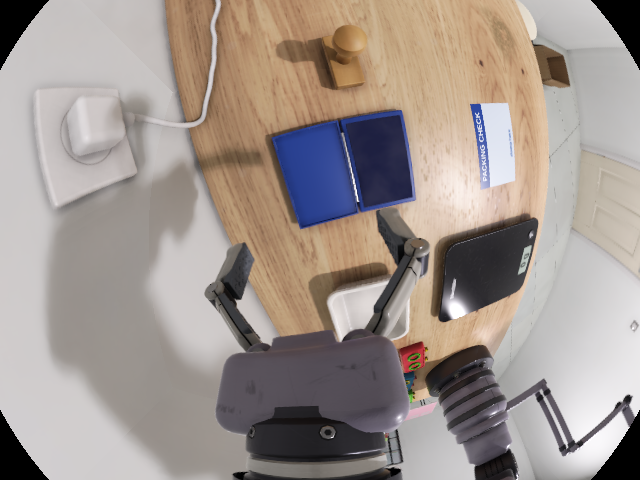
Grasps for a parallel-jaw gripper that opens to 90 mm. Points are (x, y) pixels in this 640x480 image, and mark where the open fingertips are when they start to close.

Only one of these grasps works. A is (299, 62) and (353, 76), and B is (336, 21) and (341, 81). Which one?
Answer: B

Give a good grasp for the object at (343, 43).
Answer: [[320, 43], [373, 58]]

